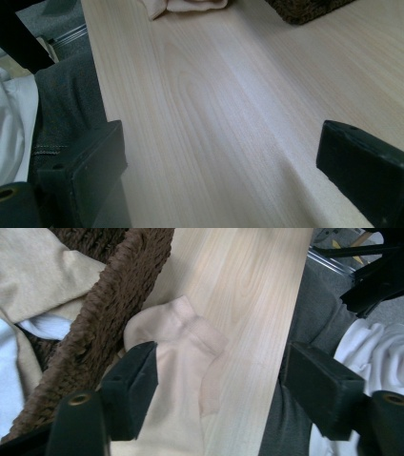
the point at (45,329) depth value (cm)	16.8
the sock at (175,371) distance to camera (cm)	20.5
depth of the point at (46,404) (cm)	8.1
